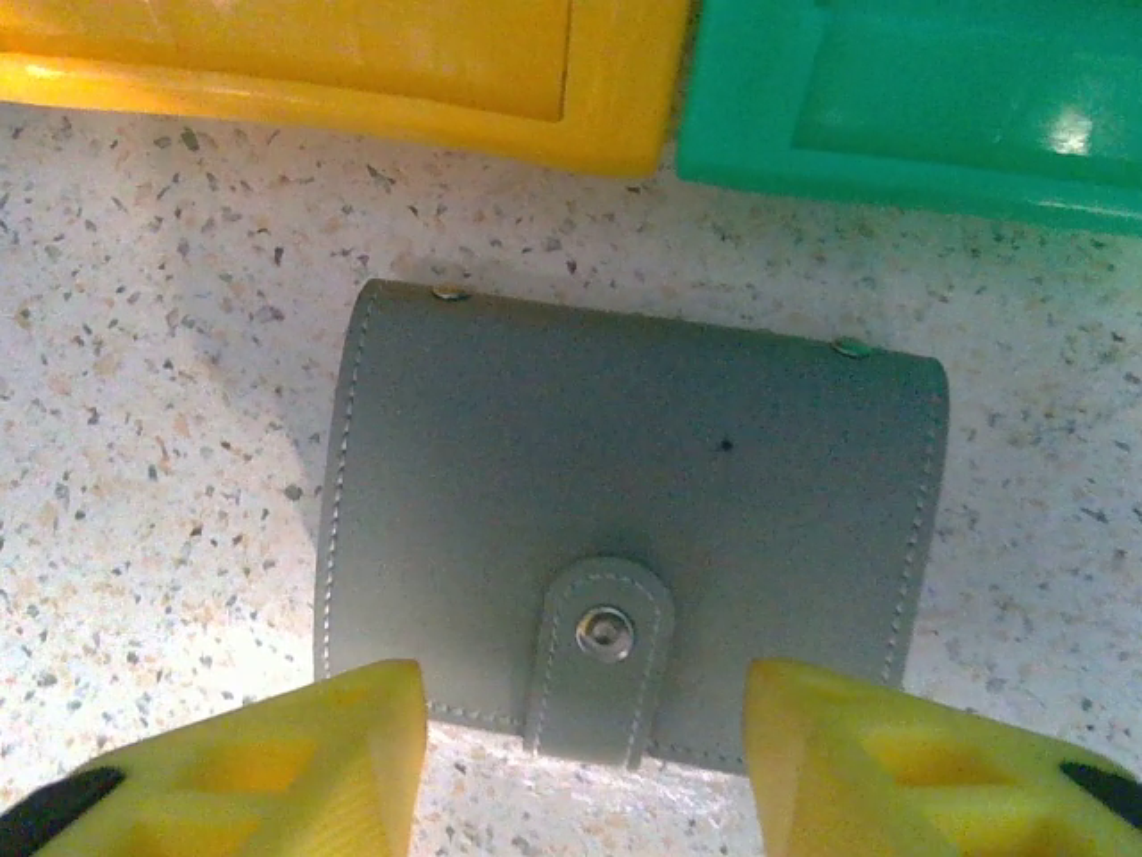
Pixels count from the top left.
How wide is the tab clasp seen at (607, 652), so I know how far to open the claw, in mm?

Approximately 22 millimetres.

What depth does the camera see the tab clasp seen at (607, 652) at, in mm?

About 118 millimetres from the camera.

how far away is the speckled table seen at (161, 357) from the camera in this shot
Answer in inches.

I'd estimate 5.7 inches.

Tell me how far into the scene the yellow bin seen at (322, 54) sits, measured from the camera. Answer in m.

The yellow bin seen at (322, 54) sits about 0.100 metres away.

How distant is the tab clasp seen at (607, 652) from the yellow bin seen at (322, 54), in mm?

Around 102 millimetres, point to point.

